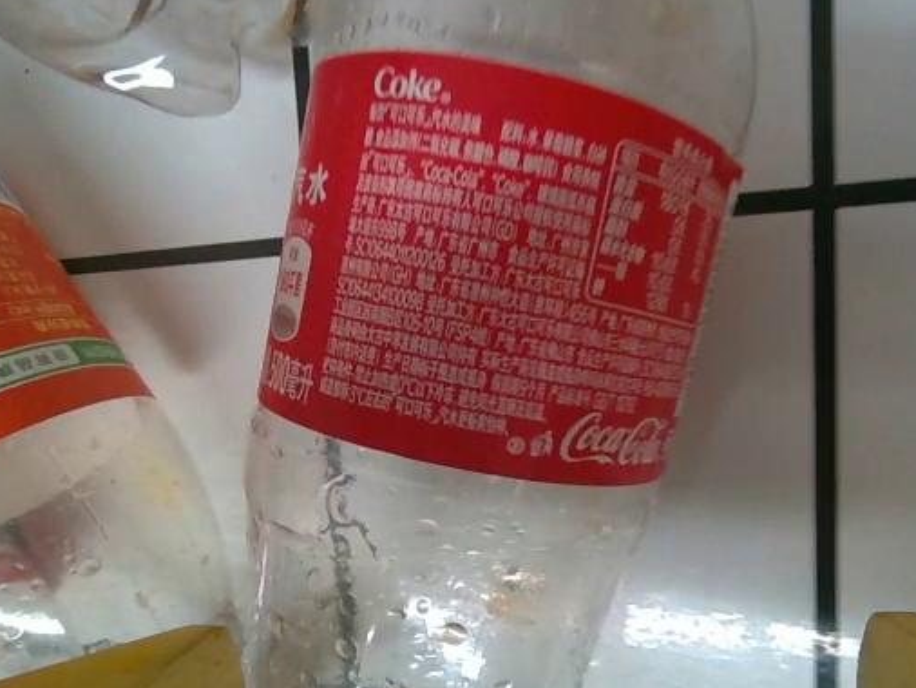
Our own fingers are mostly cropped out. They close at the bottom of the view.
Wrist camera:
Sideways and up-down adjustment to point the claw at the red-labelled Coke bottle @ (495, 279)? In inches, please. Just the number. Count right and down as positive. [-0.2, -1.9]
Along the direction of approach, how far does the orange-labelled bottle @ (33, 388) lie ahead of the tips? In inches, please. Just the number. 1.8
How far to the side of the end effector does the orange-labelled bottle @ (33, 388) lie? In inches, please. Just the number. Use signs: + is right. -3.6
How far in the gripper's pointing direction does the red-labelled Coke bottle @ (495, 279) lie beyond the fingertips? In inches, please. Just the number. 0.3
